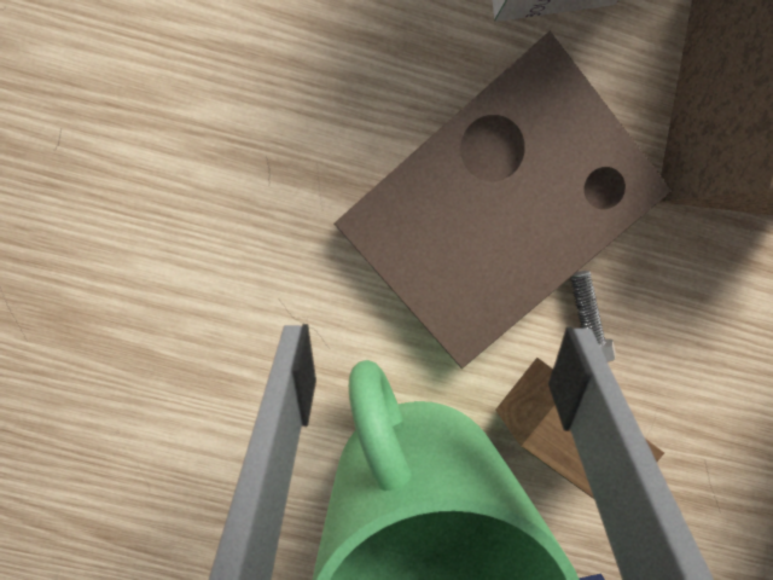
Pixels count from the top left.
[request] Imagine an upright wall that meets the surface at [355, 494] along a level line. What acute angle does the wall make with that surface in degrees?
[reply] 2
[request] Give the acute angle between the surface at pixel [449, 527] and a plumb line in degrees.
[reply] 90
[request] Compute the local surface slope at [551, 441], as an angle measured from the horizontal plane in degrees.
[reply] 0
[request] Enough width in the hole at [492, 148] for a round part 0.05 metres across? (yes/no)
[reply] no
